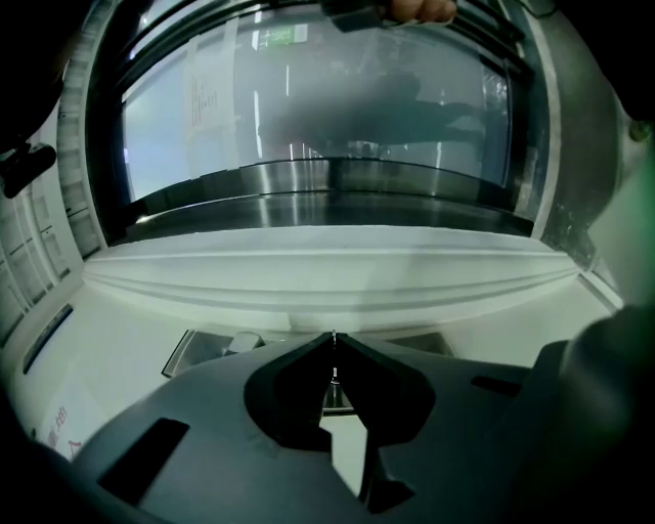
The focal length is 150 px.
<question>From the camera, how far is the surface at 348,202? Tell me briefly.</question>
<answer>From the lens, the surface at 348,202 is about 48.7 cm away.</answer>
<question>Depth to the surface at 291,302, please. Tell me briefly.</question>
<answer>The surface at 291,302 lies at roughly 17.7 cm from the camera.</answer>
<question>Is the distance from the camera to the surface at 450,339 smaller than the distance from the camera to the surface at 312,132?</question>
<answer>yes</answer>
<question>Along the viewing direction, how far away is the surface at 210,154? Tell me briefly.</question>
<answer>The distance from the camera to the surface at 210,154 is 41.5 cm.</answer>
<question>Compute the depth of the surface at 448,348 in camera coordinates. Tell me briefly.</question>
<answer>The surface at 448,348 has a depth from the camera of 13.3 cm.</answer>
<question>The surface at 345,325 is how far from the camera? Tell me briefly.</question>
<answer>Measured from the camera, the surface at 345,325 is 16.9 cm away.</answer>
